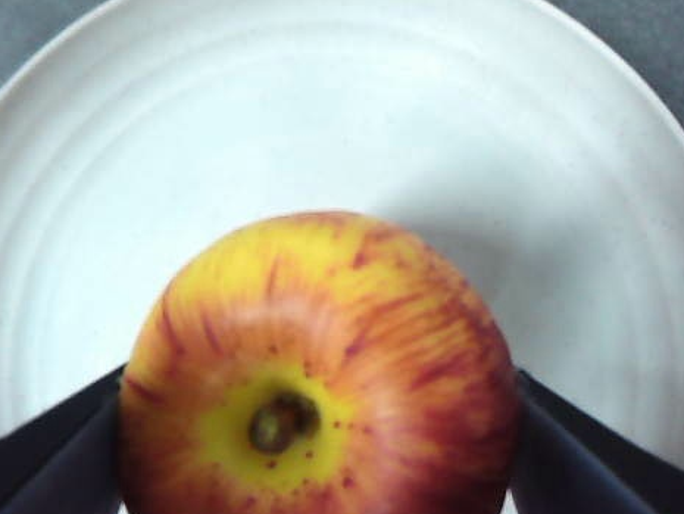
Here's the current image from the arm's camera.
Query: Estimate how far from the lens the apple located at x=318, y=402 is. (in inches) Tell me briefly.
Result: The z-distance from the camera to the apple located at x=318, y=402 is 3.8in.
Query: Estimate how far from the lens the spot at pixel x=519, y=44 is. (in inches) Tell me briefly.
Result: The z-distance from the camera to the spot at pixel x=519, y=44 is 6.3in.
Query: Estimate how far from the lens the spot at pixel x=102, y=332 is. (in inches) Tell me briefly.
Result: The z-distance from the camera to the spot at pixel x=102, y=332 is 6.8in.
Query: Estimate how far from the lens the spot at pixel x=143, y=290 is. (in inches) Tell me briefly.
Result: The z-distance from the camera to the spot at pixel x=143, y=290 is 7.0in.
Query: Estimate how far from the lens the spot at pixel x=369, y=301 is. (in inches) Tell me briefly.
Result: The z-distance from the camera to the spot at pixel x=369, y=301 is 3.8in.
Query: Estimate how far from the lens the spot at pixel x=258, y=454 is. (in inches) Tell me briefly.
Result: The z-distance from the camera to the spot at pixel x=258, y=454 is 3.9in.
